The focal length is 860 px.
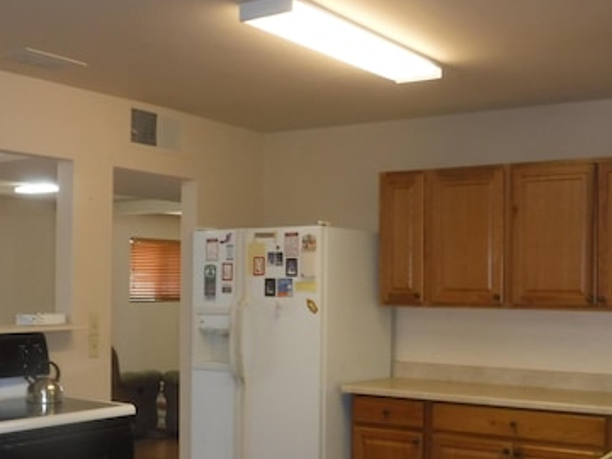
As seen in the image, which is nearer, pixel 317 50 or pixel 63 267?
pixel 317 50

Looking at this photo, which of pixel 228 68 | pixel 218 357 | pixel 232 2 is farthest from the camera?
pixel 218 357

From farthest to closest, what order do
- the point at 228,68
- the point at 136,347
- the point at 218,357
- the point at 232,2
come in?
the point at 136,347 → the point at 218,357 → the point at 228,68 → the point at 232,2

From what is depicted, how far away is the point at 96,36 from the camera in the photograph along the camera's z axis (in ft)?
11.5

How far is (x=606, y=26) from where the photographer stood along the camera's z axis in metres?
3.46

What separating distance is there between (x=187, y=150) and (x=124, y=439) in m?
2.01

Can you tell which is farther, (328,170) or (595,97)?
(328,170)

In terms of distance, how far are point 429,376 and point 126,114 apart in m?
2.31

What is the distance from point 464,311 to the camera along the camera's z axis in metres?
5.08

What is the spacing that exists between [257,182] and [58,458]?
9.06 feet

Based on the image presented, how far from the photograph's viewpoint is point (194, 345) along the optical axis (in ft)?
16.5

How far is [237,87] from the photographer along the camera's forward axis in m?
4.43

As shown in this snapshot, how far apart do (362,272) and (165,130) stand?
4.56ft

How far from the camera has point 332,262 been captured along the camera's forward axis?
468 cm

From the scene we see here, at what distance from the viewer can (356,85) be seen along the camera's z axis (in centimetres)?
443

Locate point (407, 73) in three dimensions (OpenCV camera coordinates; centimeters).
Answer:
(46, -70, 402)

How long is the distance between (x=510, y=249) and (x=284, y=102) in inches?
57.3

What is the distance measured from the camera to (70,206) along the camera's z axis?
14.2 feet

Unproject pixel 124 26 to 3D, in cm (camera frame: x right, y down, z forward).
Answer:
(-70, -79, 338)

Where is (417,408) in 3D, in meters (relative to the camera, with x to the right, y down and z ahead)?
(0.58, 0.94, 4.52)

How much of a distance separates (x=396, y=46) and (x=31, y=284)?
6.68m

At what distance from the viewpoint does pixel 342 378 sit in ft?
15.5

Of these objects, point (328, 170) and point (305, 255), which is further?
point (328, 170)
